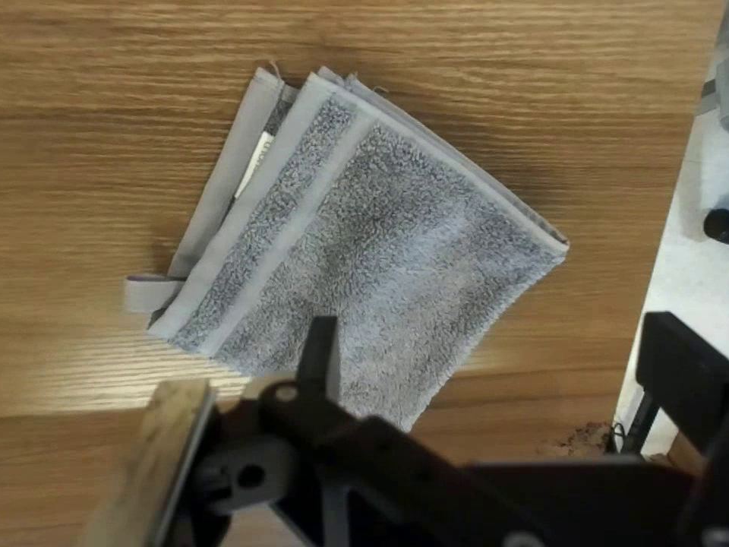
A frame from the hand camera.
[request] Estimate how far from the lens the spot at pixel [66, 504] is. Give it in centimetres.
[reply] 42.1 centimeters
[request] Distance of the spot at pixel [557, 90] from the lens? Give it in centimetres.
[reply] 31.3 centimeters
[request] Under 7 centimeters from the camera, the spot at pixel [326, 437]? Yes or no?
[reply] no
